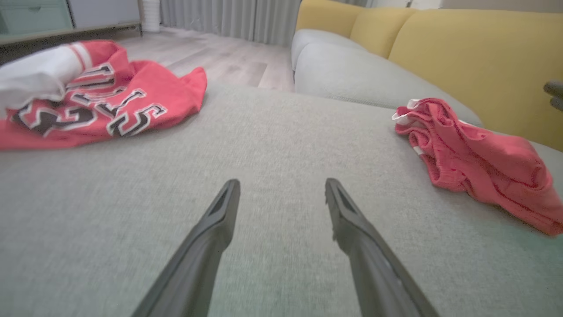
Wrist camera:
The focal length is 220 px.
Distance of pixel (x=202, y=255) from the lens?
0.067 m.
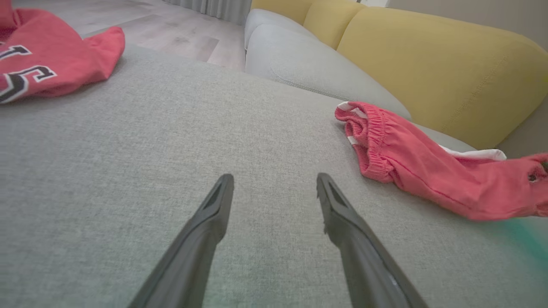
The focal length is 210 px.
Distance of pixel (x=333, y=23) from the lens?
1.621 m.
